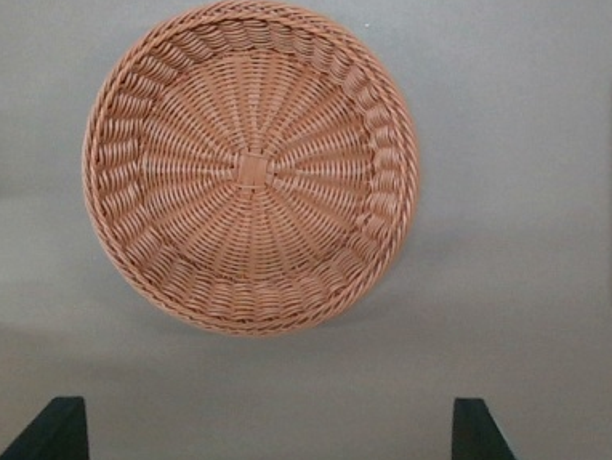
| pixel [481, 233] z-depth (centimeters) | 60.3 |
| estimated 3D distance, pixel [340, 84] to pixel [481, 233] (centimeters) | 20.0 |
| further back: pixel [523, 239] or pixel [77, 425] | pixel [523, 239] |
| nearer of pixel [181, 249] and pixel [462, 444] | pixel [462, 444] |
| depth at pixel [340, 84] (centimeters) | 55.8 |
